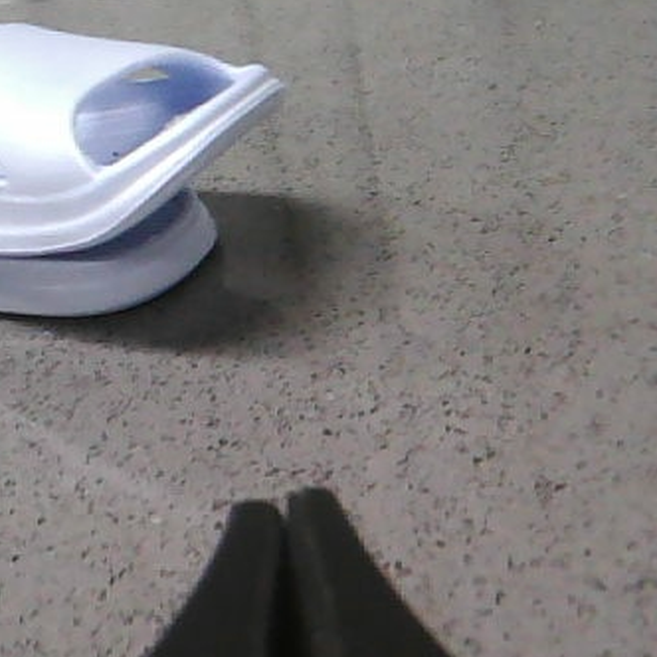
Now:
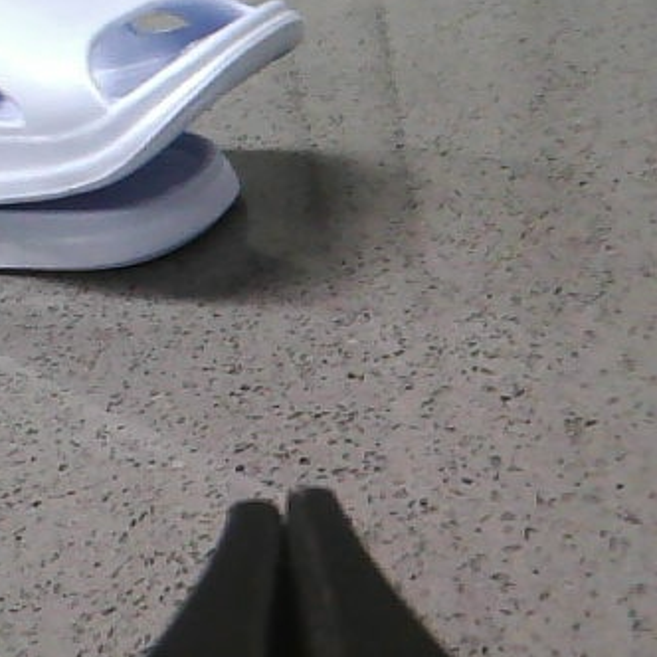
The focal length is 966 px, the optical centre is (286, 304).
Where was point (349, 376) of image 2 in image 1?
[325, 433]
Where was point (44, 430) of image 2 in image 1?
[22, 481]
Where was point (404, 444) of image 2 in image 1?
[380, 504]
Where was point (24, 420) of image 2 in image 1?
[2, 471]
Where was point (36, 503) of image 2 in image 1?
[15, 558]
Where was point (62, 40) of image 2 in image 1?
[47, 103]
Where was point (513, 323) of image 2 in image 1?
[485, 382]
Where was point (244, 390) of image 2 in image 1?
[222, 445]
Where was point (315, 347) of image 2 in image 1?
[292, 401]
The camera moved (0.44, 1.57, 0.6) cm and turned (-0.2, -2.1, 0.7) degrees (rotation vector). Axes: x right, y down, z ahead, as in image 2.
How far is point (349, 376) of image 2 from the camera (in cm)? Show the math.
Match in image 1: (325, 433)
Lens distortion: small
With the camera's turn undone = (325, 433) rotated by (0.2, 2.1, -0.7) degrees = (362, 429)
Disparity in y = 429 - 376 = 53 px
Pixels from centre = 429 - 304 = 125 px
Depth = (focal length * move down - pixels from centre * move ahead) / disparity = (966 * 1.57 - 125 * 0.6) / 53 = (1516.62 - 75) / 53 = 1441.62 / 53 = 27.2 cm
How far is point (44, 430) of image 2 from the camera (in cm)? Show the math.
Match in image 1: (22, 481)
Lens distortion: small
With the camera's turn undone = (22, 481) rotated by (0.2, 2.1, -0.7) degrees = (62, 479)
Disparity in y = 479 - 430 = 49 px
Pixels from centre = 479 - 304 = 175 px
Depth = (focal length * move down - pixels from centre * move ahead) / disparity = (966 * 1.57 - 175 * 0.6) / 49 = (1516.62 - 105) / 49 = 1411.62 / 49 = 28.8 cm
